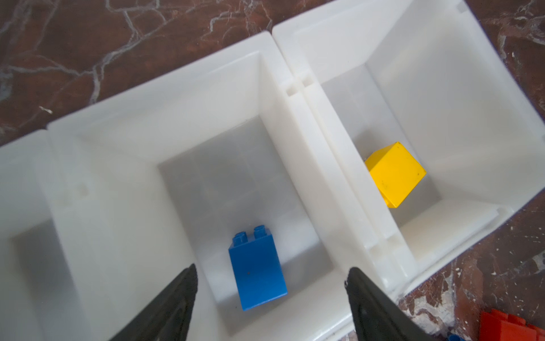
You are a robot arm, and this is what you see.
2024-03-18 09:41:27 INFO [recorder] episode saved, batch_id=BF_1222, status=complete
Operator: For this image, determine the depth of the spot at pixel (361,16).
Robot: Depth: 122mm.
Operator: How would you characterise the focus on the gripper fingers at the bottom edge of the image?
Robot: Blurred and out of focus
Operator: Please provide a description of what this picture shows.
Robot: The picture shows white containers on a dark, veined surface, with a blue toy brick in one and a yellow block in another, red pieces at the lower right, and two dark gripper fingers at the bottom edge.
Operator: Distance from camera: which is greater, the blue brick at pixel (255,274) or the spot at pixel (401,273)?
Robot: The blue brick at pixel (255,274) sits farther back.
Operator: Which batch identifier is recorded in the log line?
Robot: The recorded batch identifier is BF_1222.
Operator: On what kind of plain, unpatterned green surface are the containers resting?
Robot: The surface is not plain green; it is dark reddish-brown with pale, marble-like veins.
